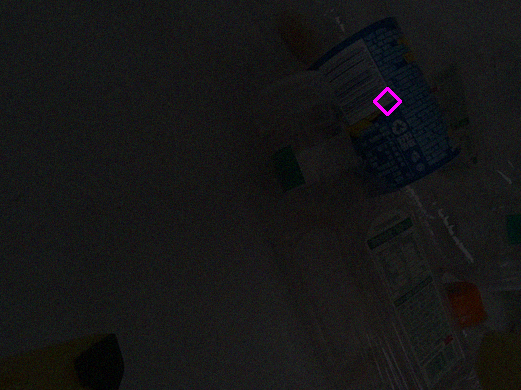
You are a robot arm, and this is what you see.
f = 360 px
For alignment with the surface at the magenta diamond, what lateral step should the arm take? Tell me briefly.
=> 4.3 cm right or so.
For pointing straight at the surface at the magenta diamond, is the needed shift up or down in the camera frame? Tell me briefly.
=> Move the hand up.
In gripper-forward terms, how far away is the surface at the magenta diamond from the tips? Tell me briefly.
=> 10.9 cm from the fingertips.
